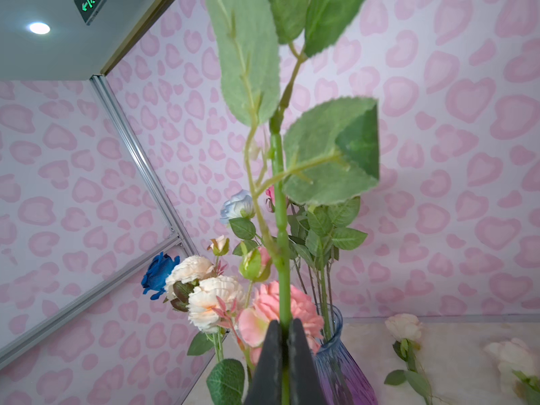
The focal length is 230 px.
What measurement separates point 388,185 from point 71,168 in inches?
33.82

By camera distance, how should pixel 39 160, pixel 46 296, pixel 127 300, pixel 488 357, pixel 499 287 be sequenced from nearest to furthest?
1. pixel 488 357
2. pixel 499 287
3. pixel 46 296
4. pixel 39 160
5. pixel 127 300

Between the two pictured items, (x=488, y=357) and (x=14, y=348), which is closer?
(x=488, y=357)

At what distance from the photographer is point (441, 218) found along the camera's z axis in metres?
0.488

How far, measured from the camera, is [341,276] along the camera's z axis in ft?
2.154

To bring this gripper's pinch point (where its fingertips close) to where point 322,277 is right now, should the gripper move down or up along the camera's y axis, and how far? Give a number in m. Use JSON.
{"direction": "down", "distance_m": 0.064}

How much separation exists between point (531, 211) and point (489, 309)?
23.9 centimetres

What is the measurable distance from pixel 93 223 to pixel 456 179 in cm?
93.8

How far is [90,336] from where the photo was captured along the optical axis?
628 millimetres

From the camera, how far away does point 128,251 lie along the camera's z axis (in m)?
0.747

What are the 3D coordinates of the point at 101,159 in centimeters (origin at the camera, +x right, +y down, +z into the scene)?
(-52.7, -12.6, 74.4)

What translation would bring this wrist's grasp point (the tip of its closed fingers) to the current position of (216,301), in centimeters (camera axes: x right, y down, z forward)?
(-7.0, 6.4, 19.0)

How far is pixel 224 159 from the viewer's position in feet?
2.297

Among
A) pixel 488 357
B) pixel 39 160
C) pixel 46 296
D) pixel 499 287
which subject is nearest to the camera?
pixel 488 357

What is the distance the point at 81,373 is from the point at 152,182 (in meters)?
0.530

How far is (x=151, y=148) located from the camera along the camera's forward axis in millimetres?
815

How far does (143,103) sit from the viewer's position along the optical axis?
75.9 cm

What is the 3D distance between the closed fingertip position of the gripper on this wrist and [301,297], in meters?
0.109

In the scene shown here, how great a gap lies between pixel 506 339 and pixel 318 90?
634 millimetres

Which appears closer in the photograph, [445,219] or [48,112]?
[445,219]

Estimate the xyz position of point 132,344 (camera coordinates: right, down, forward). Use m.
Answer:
(-0.406, 0.395, 0.697)

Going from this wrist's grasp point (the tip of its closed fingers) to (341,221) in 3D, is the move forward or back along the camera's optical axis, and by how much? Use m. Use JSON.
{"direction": "forward", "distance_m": 0.236}

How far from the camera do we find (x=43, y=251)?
59.7 centimetres

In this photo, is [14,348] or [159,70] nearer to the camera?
[14,348]

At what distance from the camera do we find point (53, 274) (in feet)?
1.971

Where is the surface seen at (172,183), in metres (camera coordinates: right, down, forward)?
(-0.342, -0.063, 0.829)

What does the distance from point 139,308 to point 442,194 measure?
88.7cm
